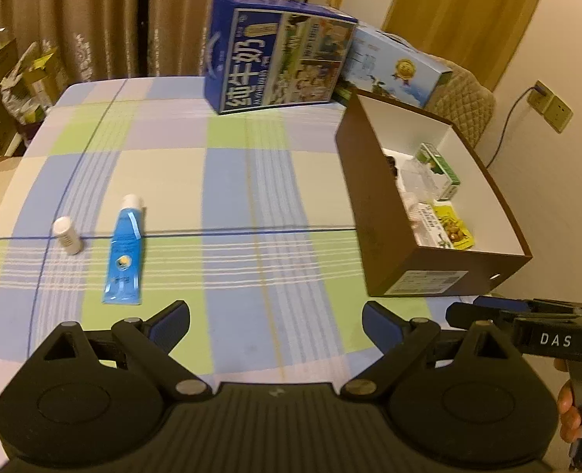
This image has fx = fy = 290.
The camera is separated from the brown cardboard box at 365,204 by 0.40 metres.
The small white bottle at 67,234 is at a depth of 0.26 metres.
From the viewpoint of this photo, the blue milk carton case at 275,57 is 0.46 metres away.
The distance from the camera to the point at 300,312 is 0.33 metres.
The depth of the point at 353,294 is 0.36 metres.
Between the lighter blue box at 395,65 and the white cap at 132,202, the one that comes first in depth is the white cap.
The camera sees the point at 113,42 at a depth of 1.02 metres.
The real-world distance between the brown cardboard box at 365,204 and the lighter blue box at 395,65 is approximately 0.35 metres.
